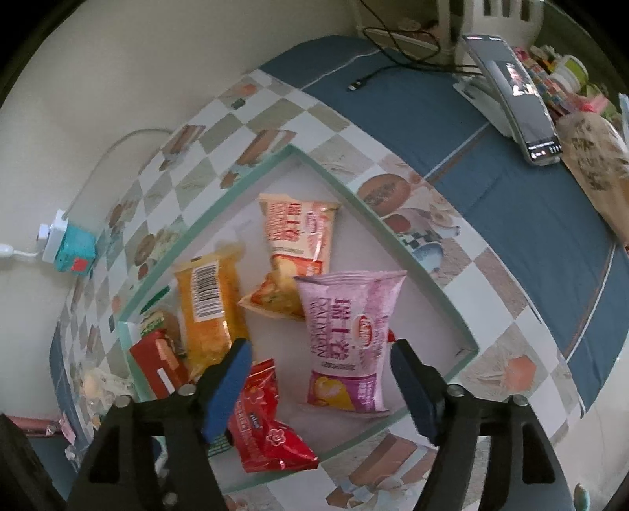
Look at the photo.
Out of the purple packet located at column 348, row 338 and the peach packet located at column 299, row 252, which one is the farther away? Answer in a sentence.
The peach packet is more distant.
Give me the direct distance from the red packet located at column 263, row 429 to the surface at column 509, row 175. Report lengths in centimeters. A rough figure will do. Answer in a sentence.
I get 30 centimetres.
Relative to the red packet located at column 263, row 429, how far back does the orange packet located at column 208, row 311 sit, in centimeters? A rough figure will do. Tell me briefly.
Roughly 3 centimetres.
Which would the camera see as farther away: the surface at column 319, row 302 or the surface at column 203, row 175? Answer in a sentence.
The surface at column 203, row 175 is more distant.
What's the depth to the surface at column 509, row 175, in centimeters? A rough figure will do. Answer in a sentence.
It's about 17 centimetres away.
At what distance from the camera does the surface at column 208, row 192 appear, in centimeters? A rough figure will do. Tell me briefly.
Looks like 25 centimetres.
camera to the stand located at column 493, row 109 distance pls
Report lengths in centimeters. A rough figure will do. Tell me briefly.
Estimated at 18 centimetres.
